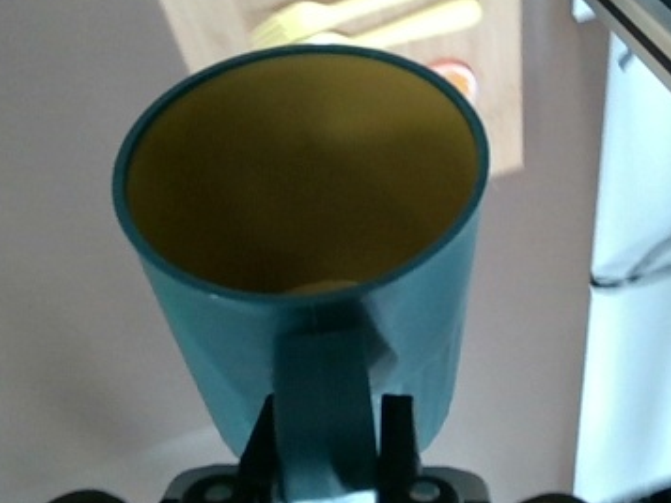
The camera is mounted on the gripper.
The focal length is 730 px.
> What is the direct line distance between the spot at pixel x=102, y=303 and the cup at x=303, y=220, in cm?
48.8
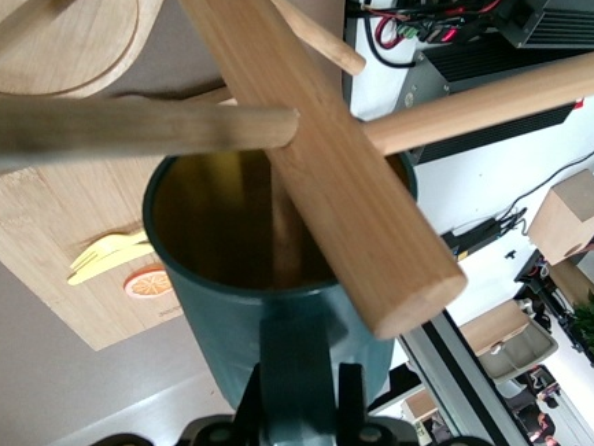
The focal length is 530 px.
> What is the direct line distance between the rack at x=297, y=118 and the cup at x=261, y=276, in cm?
11.0
